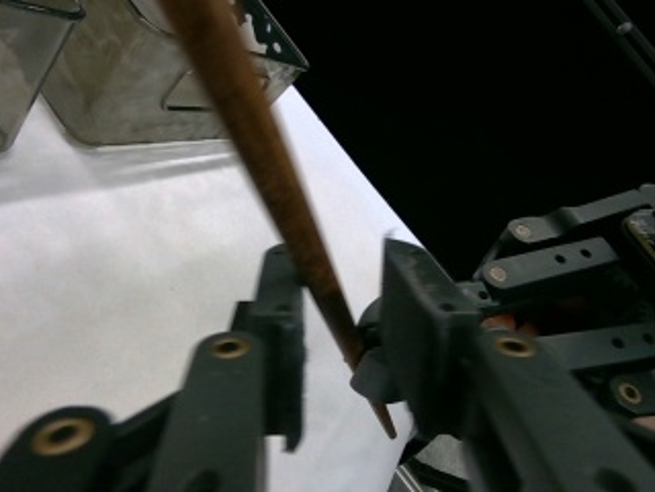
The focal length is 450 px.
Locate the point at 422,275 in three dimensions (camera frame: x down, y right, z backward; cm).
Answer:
(0.6, 1.9, -8.8)

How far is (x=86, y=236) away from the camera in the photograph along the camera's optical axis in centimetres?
19.6

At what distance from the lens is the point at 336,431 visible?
0.241 meters

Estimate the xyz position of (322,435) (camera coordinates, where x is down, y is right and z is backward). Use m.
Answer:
(0.099, -0.003, -0.231)

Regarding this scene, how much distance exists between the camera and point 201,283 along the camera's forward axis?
0.758 feet

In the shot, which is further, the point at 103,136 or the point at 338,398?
the point at 338,398

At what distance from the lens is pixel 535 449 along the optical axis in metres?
0.052

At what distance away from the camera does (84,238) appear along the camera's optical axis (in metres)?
0.194

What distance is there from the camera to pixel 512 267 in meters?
0.139

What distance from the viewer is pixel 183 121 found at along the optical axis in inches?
10.27

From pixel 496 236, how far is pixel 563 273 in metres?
0.966

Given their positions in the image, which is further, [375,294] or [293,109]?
[293,109]

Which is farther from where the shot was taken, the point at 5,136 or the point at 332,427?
the point at 332,427

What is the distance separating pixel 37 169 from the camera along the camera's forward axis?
0.197 m

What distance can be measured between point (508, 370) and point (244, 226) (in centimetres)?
23.8

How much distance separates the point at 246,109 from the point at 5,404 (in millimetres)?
139

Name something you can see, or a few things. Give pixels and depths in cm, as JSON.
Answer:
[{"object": "chopstick", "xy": [263, 144], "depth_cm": 6.8}]

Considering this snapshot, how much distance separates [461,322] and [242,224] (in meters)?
0.227
